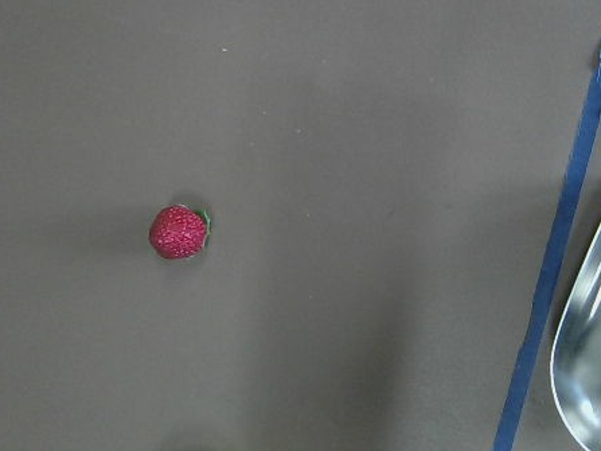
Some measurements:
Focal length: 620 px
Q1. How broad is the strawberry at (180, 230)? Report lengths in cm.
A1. 3.4 cm.

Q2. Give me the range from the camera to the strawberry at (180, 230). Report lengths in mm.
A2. 351 mm.

